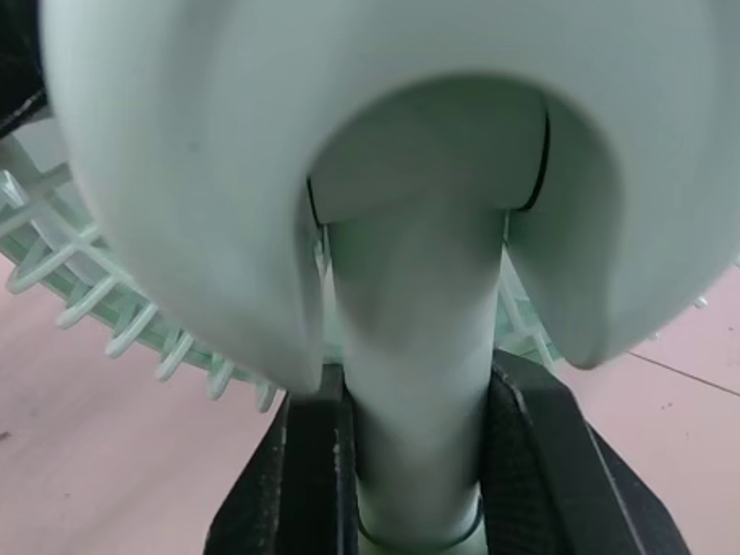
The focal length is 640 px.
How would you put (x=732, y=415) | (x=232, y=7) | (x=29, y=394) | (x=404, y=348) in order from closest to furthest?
(x=232, y=7) → (x=404, y=348) → (x=732, y=415) → (x=29, y=394)

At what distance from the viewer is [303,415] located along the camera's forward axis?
70mm

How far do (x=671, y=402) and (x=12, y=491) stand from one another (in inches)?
9.88

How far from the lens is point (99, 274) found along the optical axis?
0.091 meters

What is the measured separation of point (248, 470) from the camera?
0.064 metres

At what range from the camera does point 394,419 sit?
0.245 feet

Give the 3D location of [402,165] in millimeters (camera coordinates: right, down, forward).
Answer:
(3, -10, 57)

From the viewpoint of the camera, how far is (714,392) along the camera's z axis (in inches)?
9.20

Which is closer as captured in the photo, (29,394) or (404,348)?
(404,348)

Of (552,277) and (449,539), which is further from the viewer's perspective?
(449,539)

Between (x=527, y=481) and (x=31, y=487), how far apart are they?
232 mm

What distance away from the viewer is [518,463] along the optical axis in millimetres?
68

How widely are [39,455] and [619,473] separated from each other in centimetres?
24.8

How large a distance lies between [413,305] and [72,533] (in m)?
0.207

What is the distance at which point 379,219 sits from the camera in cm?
6.1

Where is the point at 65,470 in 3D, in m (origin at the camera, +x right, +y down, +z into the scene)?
(-0.119, 0.075, 0.240)

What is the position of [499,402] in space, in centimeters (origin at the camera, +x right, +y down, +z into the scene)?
(1.5, 1.5, 7.5)

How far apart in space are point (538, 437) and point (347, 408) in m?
0.021

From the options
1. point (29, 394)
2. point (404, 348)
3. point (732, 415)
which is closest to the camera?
point (404, 348)

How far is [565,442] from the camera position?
6.6 centimetres

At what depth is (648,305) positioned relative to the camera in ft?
0.194

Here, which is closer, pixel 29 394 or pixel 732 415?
pixel 732 415

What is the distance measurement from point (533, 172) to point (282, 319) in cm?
2.7
